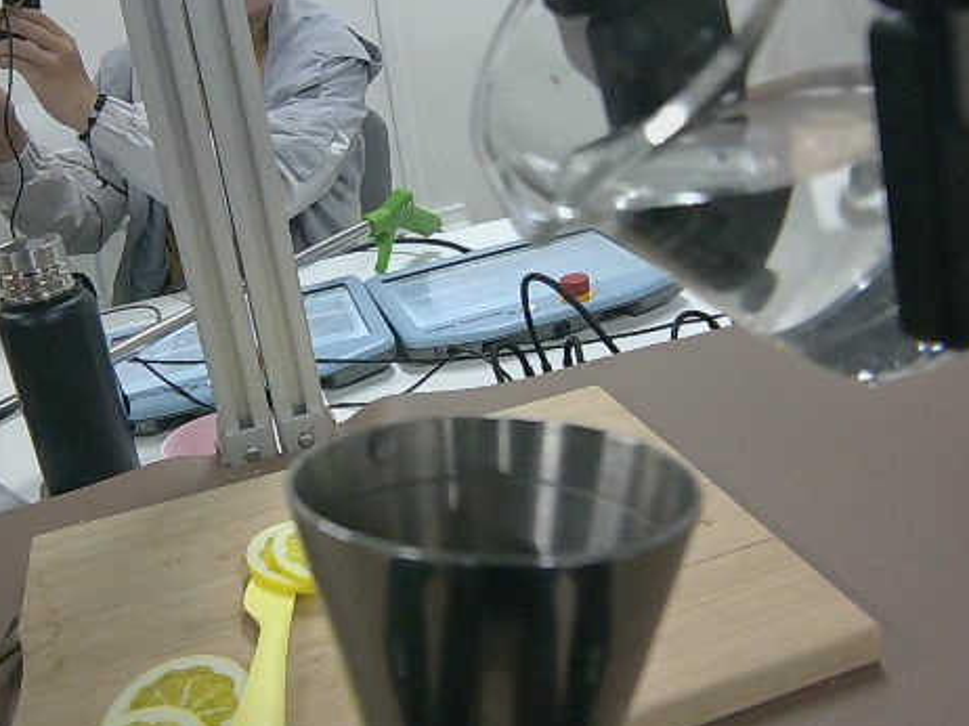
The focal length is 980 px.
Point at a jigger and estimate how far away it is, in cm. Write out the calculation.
Location: (517, 578)
Opposite edges: (326, 603), (663, 603)
Size in pixels = 663 - 326 = 337 px
Actual size: about 4.4 cm
Distance from the camera = focal length * actual size / size in pixels = 980 * 4.4 / 337 = 12.8 cm
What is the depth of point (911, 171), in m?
0.102
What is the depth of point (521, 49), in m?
0.132
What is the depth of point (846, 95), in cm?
10.5
